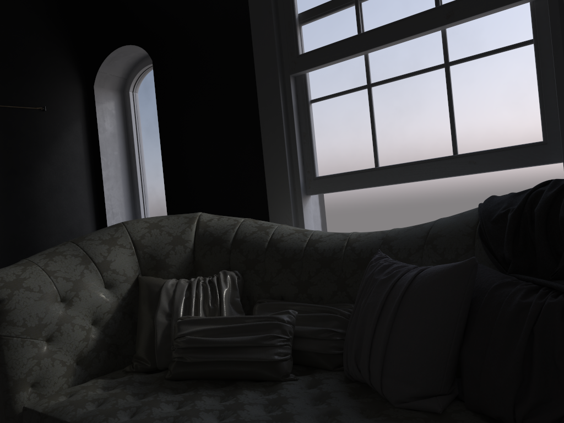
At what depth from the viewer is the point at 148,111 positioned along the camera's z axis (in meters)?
4.42

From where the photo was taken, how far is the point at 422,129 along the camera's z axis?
8.24 ft

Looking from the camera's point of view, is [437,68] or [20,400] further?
[437,68]

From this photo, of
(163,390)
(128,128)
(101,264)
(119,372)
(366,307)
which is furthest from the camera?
(128,128)

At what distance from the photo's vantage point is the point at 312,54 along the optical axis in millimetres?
2795

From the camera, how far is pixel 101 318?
2256mm

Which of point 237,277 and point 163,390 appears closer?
point 163,390

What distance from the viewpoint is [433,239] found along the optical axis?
1.88m

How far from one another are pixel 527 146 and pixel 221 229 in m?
1.51

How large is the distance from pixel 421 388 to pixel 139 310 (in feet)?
4.47

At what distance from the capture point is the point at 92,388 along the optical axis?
1960 millimetres

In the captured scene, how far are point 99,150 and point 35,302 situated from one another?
8.34 ft

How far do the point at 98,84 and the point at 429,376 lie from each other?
3.94 m

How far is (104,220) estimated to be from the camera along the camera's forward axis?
4.35m

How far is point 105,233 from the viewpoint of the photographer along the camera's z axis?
2.46m

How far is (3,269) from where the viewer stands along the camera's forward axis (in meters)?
2.13

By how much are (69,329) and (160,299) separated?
40cm

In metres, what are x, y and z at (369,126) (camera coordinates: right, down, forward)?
(0.48, -0.52, 2.69)

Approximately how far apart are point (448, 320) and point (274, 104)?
1882mm

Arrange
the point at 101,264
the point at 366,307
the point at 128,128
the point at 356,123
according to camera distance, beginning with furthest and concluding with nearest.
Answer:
the point at 128,128 → the point at 356,123 → the point at 101,264 → the point at 366,307

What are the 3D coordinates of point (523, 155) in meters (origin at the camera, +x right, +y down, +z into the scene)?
(1.09, -0.30, 2.21)

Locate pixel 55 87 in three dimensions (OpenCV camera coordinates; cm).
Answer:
(-192, -113, 415)

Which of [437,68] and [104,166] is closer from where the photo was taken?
[437,68]
